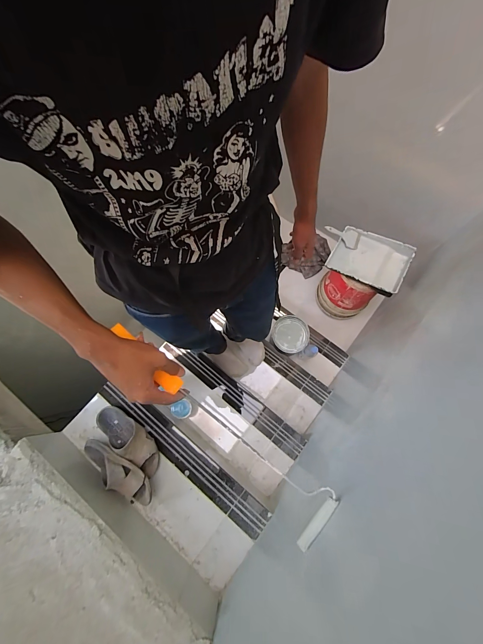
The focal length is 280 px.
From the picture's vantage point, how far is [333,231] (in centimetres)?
157.6

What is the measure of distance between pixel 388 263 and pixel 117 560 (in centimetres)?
160.7

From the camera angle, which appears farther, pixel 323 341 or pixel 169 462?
pixel 323 341

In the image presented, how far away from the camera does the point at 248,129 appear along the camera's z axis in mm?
270

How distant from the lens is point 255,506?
37.06 inches

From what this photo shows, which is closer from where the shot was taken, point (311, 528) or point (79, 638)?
point (311, 528)

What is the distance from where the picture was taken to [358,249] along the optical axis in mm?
1517

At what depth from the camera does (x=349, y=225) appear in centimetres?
156.9

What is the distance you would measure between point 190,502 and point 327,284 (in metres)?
1.32

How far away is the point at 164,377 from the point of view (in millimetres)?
433

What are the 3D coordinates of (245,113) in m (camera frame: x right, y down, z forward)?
(0.003, -0.186, 0.253)

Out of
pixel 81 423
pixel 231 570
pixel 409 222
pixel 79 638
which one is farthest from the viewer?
pixel 409 222

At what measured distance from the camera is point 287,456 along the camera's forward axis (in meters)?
1.15

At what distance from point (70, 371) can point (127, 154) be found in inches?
73.82

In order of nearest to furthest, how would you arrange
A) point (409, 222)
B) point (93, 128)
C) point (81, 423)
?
point (93, 128), point (81, 423), point (409, 222)

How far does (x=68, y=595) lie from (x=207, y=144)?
3.396ft

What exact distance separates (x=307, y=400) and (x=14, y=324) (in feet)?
5.28

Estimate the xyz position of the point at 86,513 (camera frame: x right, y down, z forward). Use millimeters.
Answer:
(-420, 519, 769)

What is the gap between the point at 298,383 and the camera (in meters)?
1.44

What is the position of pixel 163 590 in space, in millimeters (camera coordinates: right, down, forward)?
(-198, 679, 716)

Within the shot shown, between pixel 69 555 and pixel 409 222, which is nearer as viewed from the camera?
pixel 69 555

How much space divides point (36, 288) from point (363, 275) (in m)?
1.43

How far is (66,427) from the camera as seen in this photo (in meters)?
1.01
